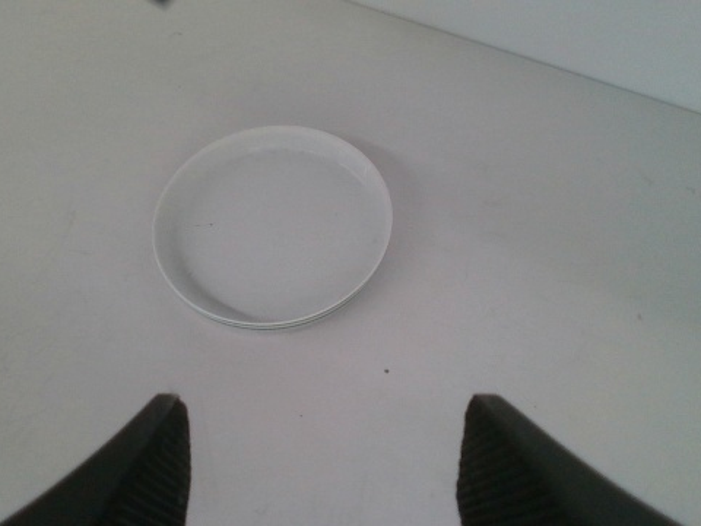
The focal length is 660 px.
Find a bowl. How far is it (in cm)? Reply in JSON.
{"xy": [272, 224], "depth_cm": 53.3}
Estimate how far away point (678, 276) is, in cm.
48.8
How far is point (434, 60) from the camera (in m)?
0.605
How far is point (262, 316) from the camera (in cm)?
49.3
